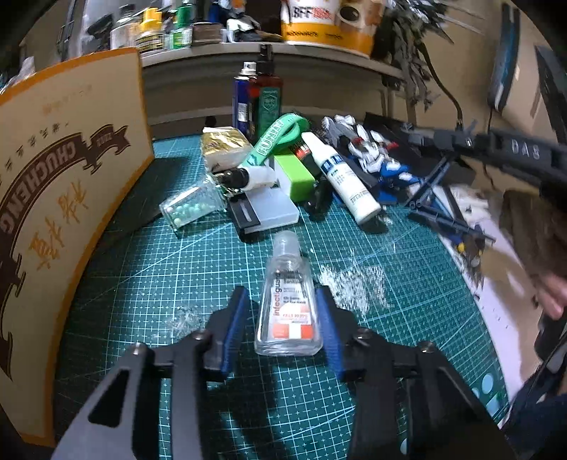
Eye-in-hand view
Of the spot at pixel (338, 252) and the spot at pixel (412, 181), which is a longer way from the camera? Format: JSON
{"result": "spot at pixel (412, 181)"}
please estimate depth for the spot at pixel (310, 212)
Report lengths in cm. Format: JSON
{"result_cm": 18.4}
I want the one farther from the camera, the spot at pixel (420, 265) or the spot at pixel (267, 302). Format: JSON
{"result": "spot at pixel (420, 265)"}
Can you tell how far the spot at pixel (435, 277) is from the camera in cm? Format: JSON
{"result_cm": 15.0}
How far does the spot at pixel (412, 181) sit from the spot at pixel (267, 302) in cm? Format: JSON
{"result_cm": 19.2}
